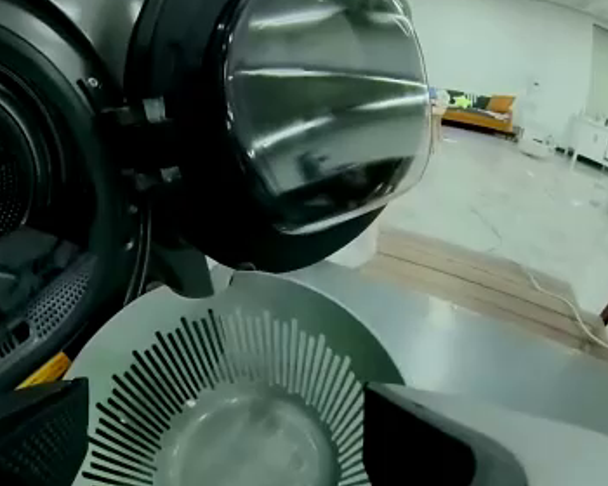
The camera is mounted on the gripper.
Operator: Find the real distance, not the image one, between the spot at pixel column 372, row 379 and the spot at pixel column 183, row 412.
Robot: 0.330 meters
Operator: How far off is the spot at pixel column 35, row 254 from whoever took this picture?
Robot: 0.201 meters
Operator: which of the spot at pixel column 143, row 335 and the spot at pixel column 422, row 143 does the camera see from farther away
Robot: the spot at pixel column 422, row 143
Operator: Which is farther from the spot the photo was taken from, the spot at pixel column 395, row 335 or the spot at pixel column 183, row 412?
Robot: the spot at pixel column 395, row 335
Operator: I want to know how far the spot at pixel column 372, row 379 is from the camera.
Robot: 0.249 meters
